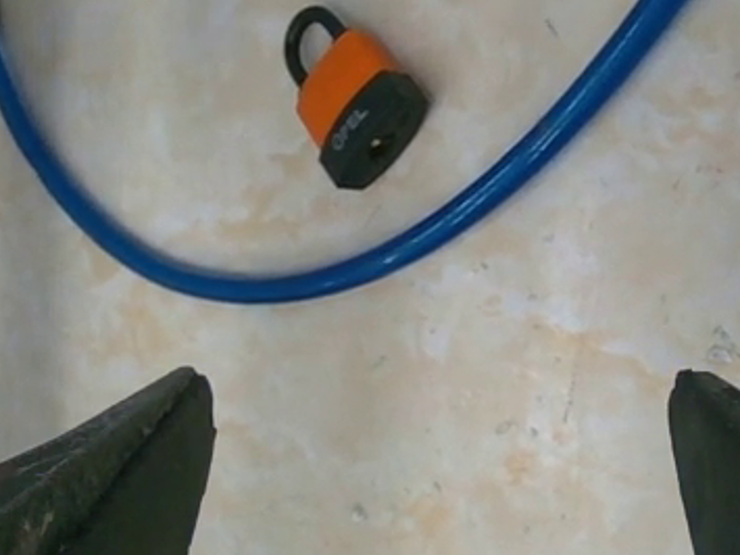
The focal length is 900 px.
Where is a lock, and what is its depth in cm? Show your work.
Position in the image: (361, 101)
Edge pixels: (305, 127), (385, 51)
Size in pixels = sqrt((385 - 305)**2 + (127 - 51)**2) = 110 px
Real size ~ 4.2 cm
Depth = focal length * real size / size in pixels = 900 * 4.2 / 110 = 34.4 cm
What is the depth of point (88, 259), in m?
0.47
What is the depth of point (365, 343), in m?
0.36
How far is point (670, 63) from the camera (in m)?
0.28
